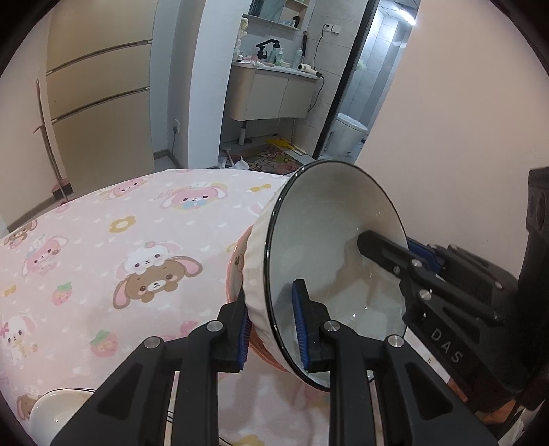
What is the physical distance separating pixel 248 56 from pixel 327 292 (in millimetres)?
1736

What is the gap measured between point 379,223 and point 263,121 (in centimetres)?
214.1

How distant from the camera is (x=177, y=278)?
0.187 m

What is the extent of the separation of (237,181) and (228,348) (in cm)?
27.1

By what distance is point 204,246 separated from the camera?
0.721 ft

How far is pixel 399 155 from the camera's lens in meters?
0.372

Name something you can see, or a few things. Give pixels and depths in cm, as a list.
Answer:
- white bowl (329,261): 13.6 cm

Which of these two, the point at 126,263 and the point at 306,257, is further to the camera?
the point at 126,263

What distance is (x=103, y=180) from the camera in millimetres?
831

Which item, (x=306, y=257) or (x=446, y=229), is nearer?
(x=306, y=257)

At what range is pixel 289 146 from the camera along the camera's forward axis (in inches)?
82.56

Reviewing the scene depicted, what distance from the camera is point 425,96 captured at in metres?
0.265

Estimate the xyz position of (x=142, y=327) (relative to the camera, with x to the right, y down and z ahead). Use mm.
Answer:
(-116, 85, 145)

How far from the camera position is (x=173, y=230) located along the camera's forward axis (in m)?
0.223

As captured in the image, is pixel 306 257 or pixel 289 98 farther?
pixel 289 98

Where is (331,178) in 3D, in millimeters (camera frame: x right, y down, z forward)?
(32, -30, 113)

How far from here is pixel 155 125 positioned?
128.3cm

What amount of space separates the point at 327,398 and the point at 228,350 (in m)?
0.140
